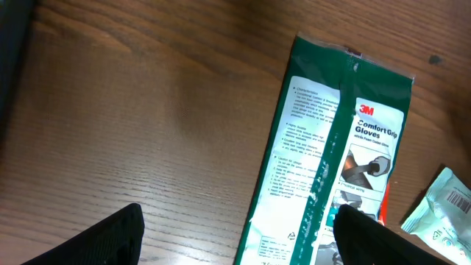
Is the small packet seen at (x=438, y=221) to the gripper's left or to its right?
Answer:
Right.
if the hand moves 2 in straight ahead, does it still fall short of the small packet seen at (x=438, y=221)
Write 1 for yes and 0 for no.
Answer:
1
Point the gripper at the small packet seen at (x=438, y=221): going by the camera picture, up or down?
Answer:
Down.
